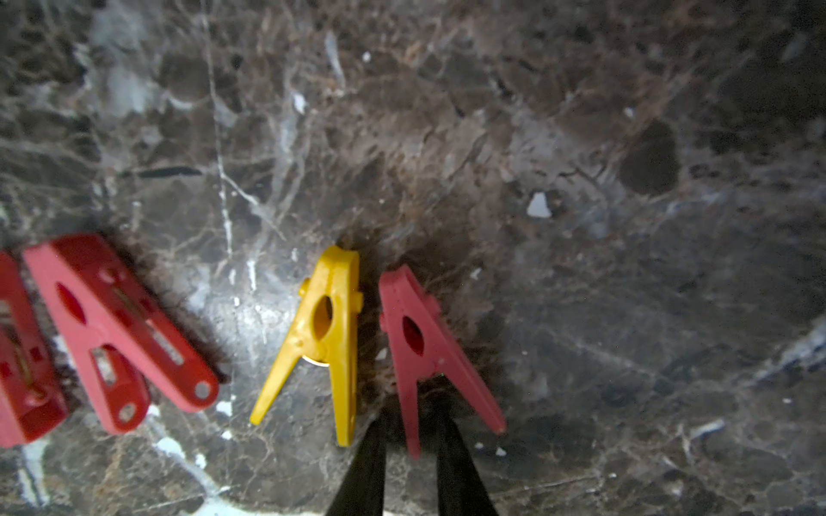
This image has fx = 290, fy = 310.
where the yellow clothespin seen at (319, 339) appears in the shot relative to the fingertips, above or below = above
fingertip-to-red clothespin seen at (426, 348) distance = 3.5 cm
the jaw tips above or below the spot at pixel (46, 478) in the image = above
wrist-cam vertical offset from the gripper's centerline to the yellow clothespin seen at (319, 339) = 3.7 cm up
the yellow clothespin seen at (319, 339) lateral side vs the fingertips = left
